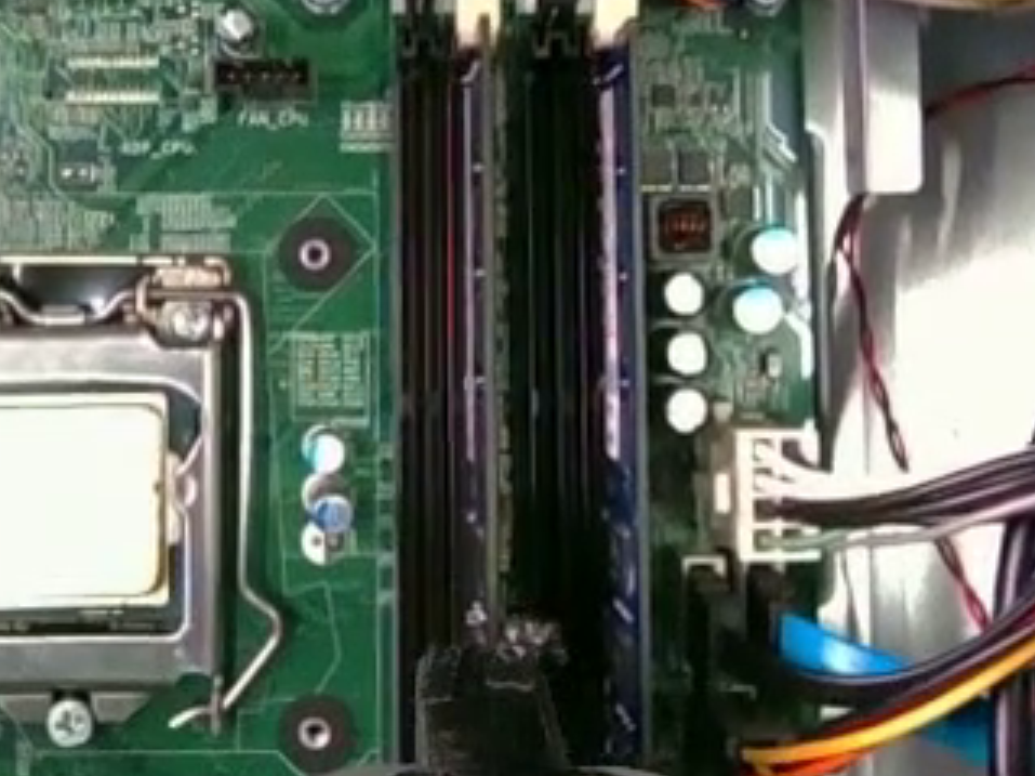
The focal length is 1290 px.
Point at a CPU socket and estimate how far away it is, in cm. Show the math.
Pixel: (89, 378)
Edge pixels: (85, 261), (85, 693)
Span in the image = 693 - 261 = 432 px
Physical span ≈ 6.7 cm
Depth = focal length × physical span / span in the image = 1290 × 6.7 / 432 = 20.0 cm
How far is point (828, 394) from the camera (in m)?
0.216
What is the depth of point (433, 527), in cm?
20.2
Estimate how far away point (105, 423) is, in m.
0.199
